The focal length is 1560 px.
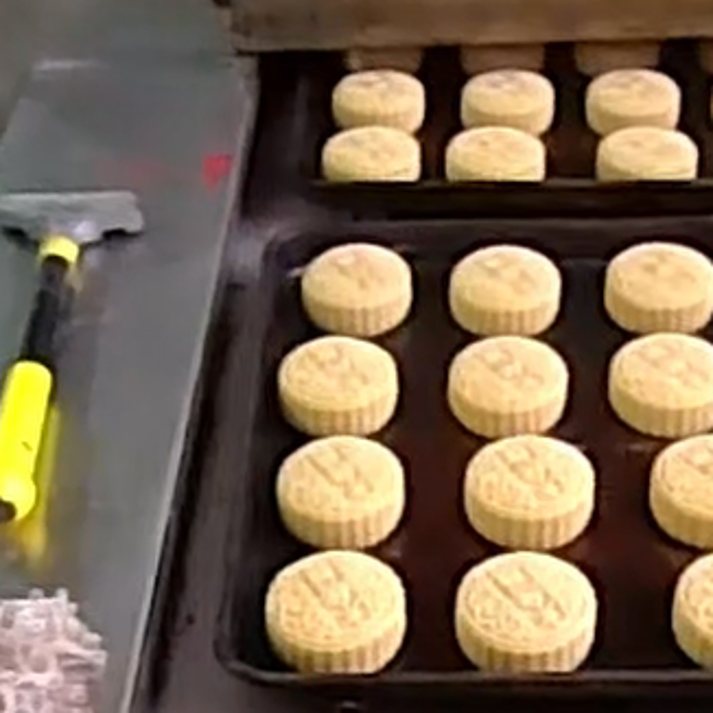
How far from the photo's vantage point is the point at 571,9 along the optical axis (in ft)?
3.72

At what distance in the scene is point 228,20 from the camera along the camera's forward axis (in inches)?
45.86

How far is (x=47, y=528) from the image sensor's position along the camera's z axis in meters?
0.83

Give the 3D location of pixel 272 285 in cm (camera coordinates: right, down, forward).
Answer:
(-5.4, -4.5, 100.7)

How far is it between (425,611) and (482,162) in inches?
16.69

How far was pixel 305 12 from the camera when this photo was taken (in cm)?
113.9

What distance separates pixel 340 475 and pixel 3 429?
0.601 feet

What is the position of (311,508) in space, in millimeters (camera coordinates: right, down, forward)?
(-24, 81, 824)

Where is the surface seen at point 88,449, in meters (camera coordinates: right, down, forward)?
(-0.147, 0.051, 0.853)

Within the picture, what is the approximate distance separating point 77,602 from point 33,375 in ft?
0.56

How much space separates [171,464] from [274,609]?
119 mm

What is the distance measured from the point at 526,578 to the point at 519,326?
243 mm

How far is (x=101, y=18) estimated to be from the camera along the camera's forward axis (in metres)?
1.17

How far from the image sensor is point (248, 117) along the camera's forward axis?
116.3cm

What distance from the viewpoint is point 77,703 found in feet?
2.29

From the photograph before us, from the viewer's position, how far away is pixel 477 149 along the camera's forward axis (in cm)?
110.8

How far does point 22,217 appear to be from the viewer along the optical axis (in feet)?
3.40

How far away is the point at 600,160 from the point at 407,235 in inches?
6.50
